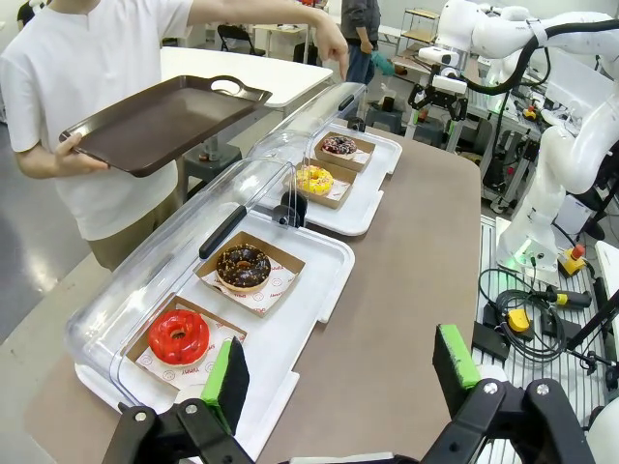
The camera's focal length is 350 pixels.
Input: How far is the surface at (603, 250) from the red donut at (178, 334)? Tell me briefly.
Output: My estimate is 50 inches.
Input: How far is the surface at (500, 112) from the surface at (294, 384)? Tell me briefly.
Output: My estimate is 84 inches.
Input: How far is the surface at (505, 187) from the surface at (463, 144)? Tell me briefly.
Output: My estimate is 21 inches.
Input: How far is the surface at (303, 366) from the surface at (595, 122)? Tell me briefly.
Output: My estimate is 33 inches.
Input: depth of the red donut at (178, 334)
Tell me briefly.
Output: Somewhere near 19 inches.
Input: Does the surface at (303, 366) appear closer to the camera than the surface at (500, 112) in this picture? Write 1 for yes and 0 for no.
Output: 1
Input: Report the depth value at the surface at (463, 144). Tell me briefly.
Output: 106 inches, roughly.
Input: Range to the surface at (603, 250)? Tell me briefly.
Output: It's 35 inches away.
